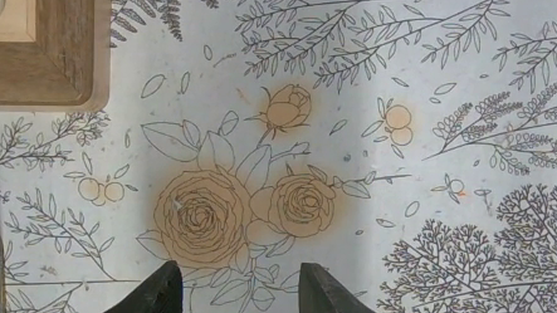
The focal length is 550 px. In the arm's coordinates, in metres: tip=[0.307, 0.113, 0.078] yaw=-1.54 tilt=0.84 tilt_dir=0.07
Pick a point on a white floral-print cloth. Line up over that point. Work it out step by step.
White floral-print cloth: at (460, 153)
Going straight down, the gripper lands at: (250, 248)
Error right in the picture ≈ 0.085 m
Error up in the picture ≈ 0.038 m
Picture right, in the arm's axes = (cos(yaw), sin(yaw)) = (cos(-1.54), sin(-1.54)) = (0.031, -1.000)
Picture up, in the arm's axes = (-sin(yaw), cos(yaw)) = (1.000, 0.031)
Move = error right × picture right + error up × picture up = 0.085 × (0.031, -1.000) + 0.038 × (1.000, 0.031) = (0.041, -0.084) m
New position = tip + move = (0.307, 0.113) + (0.041, -0.084) = (0.348, 0.029) m
Length of the move = √(0.041² + (-0.084)²) = 0.093 m
Lined up already (within 0.02 m)? 0.093 ≥ 0.02, so no
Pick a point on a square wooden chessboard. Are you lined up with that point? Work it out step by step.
Square wooden chessboard: at (64, 28)
Going straight down, the gripper lands at: (250, 248)
Error right in the picture ≈ -0.066 m
Error up in the picture ≈ 0.083 m
Picture right, in the arm's axes = (cos(yaw), sin(yaw)) = (cos(-1.54), sin(-1.54)) = (0.031, -1.000)
Picture up, in the arm's axes = (-sin(yaw), cos(yaw)) = (1.000, 0.031)
Move = error right × picture right + error up × picture up = -0.066 × (0.031, -1.000) + 0.083 × (1.000, 0.031) = (0.081, 0.069) m
New position = tip + move = (0.307, 0.113) + (0.081, 0.069) = (0.388, 0.182) m
Length of the move = √(0.081² + 0.069²) = 0.106 m
Lined up (within 0.02 m)? 0.106 ≥ 0.02, so no
